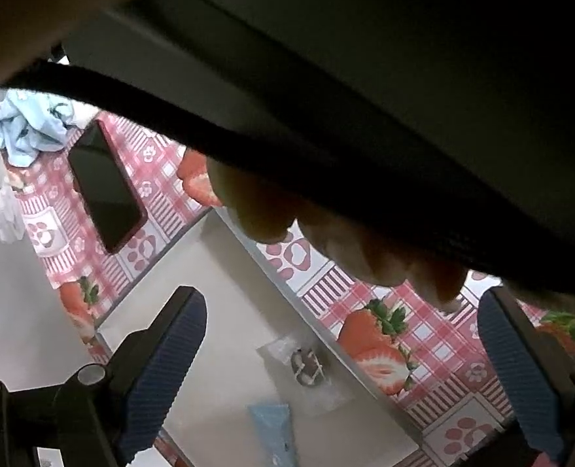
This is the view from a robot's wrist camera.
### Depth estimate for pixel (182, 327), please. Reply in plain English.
10.3 cm.

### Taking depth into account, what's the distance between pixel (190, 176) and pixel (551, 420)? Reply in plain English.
I'd say 40.9 cm.

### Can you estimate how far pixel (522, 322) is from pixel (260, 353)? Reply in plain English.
Estimated: 32.6 cm.

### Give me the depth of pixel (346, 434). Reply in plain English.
Close to 35.0 cm.

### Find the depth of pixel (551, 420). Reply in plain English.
6.2 cm or so.

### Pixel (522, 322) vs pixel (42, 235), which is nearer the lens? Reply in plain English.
The nearer one is pixel (522, 322).

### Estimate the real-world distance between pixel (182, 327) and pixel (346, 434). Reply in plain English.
roughly 30.9 cm

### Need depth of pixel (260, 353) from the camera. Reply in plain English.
Pixel (260, 353) sits about 38.4 cm away.

